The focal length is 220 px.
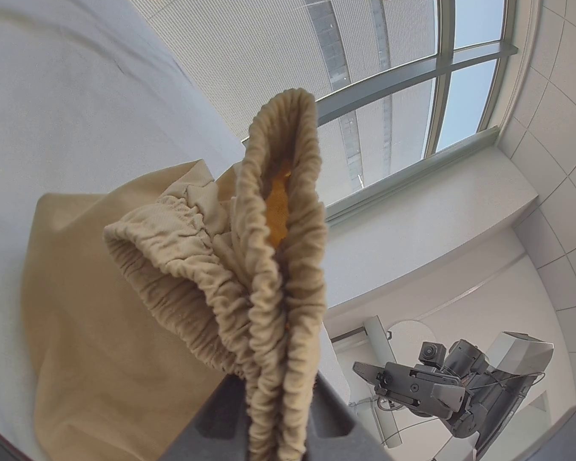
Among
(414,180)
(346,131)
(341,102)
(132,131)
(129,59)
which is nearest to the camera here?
(132,131)

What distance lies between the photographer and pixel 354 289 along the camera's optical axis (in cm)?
193.6

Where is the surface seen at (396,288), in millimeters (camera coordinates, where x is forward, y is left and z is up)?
(2188, -1163, -602)

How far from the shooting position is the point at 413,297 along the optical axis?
2.303 metres

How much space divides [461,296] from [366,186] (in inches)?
68.33

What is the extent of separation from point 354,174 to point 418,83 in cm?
93.6

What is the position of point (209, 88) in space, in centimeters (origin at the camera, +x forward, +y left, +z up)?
(102.0, 40.8, 77.1)

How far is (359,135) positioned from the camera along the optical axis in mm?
1614

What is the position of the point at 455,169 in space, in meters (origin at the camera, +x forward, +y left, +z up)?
(1.946, -1.732, 0.633)

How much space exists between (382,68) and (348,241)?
4.800 ft

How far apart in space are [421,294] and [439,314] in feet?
1.056

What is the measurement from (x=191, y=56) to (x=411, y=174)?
197.3cm

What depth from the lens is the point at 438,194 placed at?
193.5cm

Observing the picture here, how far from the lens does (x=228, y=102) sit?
1.153m

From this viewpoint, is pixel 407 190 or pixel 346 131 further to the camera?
pixel 407 190

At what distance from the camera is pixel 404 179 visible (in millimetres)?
1933

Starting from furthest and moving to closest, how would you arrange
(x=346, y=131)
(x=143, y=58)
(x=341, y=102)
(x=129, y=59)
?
(x=346, y=131)
(x=341, y=102)
(x=143, y=58)
(x=129, y=59)

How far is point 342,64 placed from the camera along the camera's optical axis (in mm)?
1173

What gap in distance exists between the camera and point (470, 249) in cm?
214.9

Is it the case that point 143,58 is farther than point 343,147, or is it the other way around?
point 343,147

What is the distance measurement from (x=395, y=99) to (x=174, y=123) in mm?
1627

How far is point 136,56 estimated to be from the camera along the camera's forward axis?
382 millimetres
